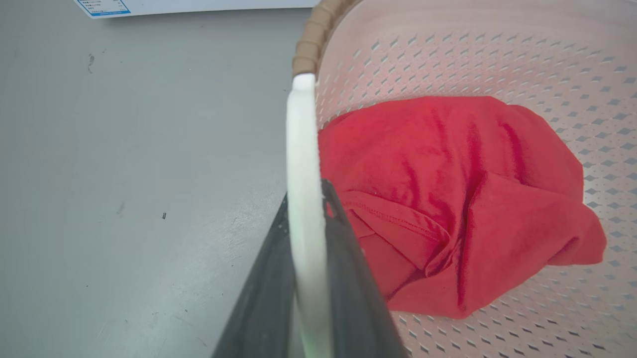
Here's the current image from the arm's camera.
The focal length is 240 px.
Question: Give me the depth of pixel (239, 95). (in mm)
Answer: 385 mm, roughly.

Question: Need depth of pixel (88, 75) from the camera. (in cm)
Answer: That's 44 cm.

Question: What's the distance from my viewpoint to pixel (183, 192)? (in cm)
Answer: That's 42 cm.

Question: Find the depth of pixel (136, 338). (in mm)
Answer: It's roughly 361 mm from the lens.

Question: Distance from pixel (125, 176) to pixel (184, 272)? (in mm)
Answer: Around 198 mm, point to point.

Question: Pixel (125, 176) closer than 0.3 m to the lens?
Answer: No.

